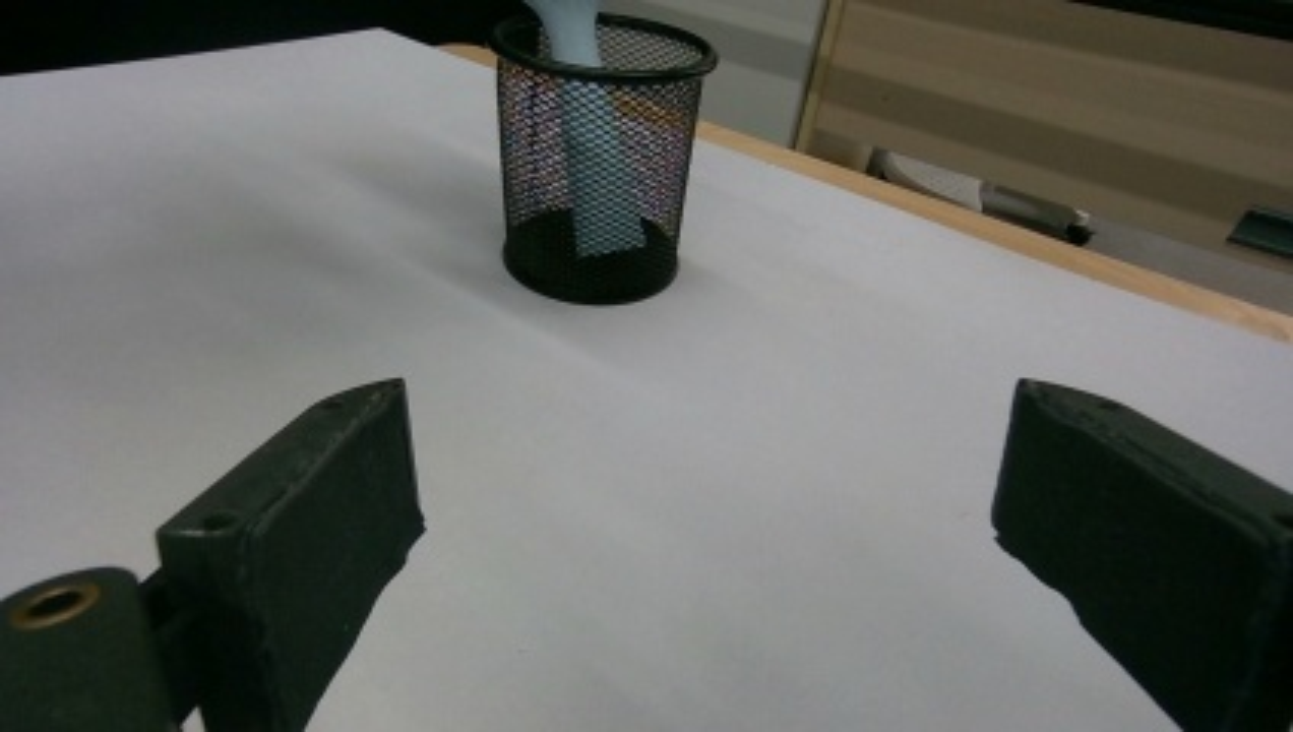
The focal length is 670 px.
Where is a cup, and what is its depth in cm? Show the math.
Position in the image: (657, 150)
Edge pixels: (498, 135), (687, 172)
Size in the image = sqrt((687 - 498)**2 + (172 - 135)**2) = 193 px
Physical size ~ 7.7 cm
Distance from the camera = focal length * physical size / size in the image = 670 * 7.7 / 193 = 26.7 cm
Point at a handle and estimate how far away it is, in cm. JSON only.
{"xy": [587, 169], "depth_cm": 25.3}
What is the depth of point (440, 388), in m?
0.236
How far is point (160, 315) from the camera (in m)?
0.251
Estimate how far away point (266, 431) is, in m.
0.211
